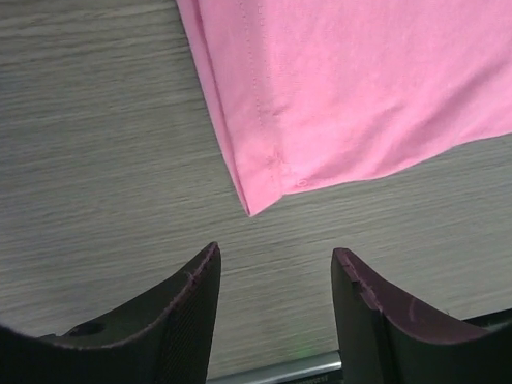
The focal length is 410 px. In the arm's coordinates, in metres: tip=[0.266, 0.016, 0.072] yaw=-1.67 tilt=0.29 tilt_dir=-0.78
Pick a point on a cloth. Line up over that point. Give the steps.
Cloth: at (350, 65)
Spot straight below the gripper: (257, 170)
Error right in the picture ≈ 0.043 m
Error up in the picture ≈ 0.045 m
Picture right, in the arm's axes = (cos(yaw), sin(yaw)) = (cos(-1.67), sin(-1.67)) = (-0.099, -0.995)
Picture up, in the arm's axes = (-sin(yaw), cos(yaw)) = (0.995, -0.099)
Move = error right × picture right + error up × picture up = 0.043 × (-0.099, -0.995) + 0.045 × (0.995, -0.099) = (0.041, -0.047) m
Target = tip + move = (0.266, 0.016) + (0.041, -0.047) = (0.307, -0.031) m
Length of the move = √(0.041² + (-0.047)²) = 0.062 m
Lined up before the move (within 0.02 m)? 0.062 ≥ 0.02, so no
